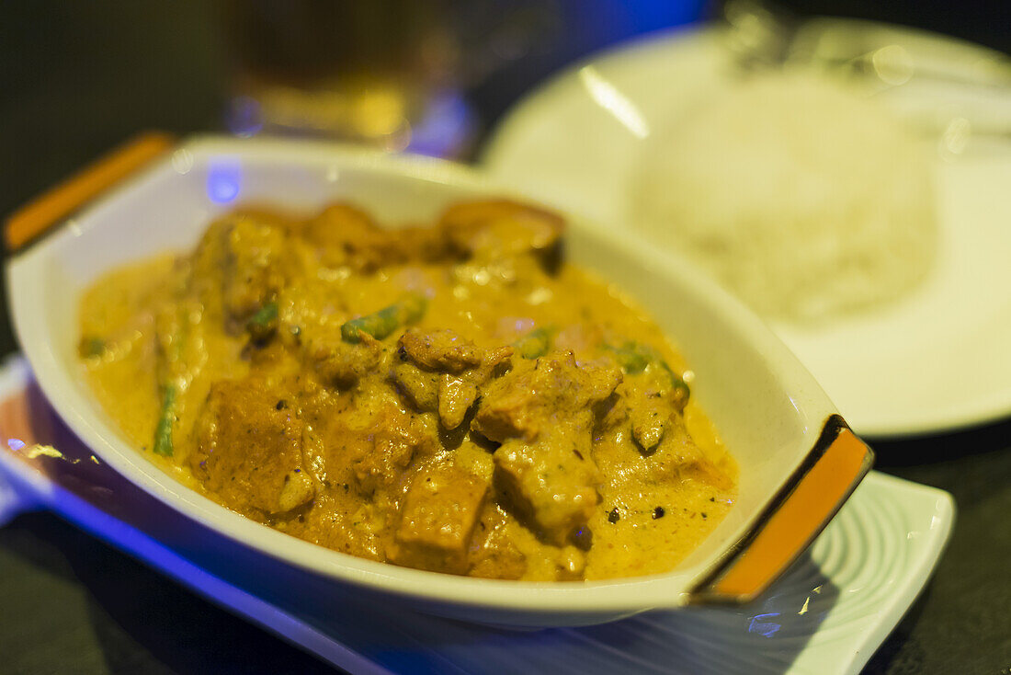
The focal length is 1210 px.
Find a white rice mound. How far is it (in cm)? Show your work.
Position in the image: (792, 198)
Opposite edges: (644, 158), (936, 234)
Span in pixels = √((936 − 644)² + (234 − 158)²) = 302 px
Physical span ≈ 11.0 cm
Distance from the camera = focal length × physical span ÷ span in pixels = 1210 × 11.0 ÷ 302 = 44.1 cm
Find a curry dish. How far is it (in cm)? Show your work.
Position in the image: (414, 393)
Opposite edges: (85, 312), (732, 469)
Span in pixels = √((732 − 85)² + (469 − 312)²) = 666 px
Physical span ≈ 14.1 cm
Distance from the camera = focal length × physical span ÷ span in pixels = 1210 × 14.1 ÷ 666 = 25.6 cm
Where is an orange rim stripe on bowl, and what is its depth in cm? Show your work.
Position in the image: (791, 516)
Opposite edges: (719, 601), (858, 440)
Span in pixels = √((858 − 719)² + (601 − 440)²) = 213 px
Physical span ≈ 4.0 cm
Distance from the camera = focal length × physical span ÷ span in pixels = 1210 × 4.0 ÷ 213 = 22.7 cm
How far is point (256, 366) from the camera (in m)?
0.27
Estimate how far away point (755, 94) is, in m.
0.48
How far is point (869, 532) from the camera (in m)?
0.27
